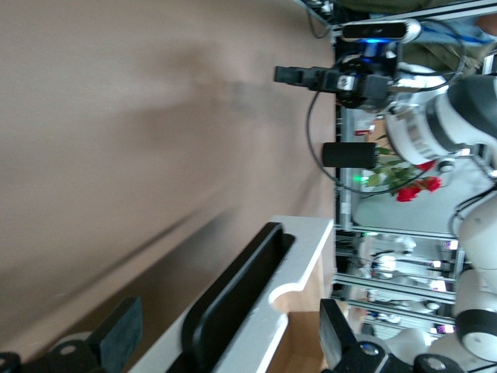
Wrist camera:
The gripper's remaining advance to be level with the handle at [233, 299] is 0.053 meters.
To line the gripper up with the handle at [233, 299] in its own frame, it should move 0.003 meters left and 0.022 meters down.
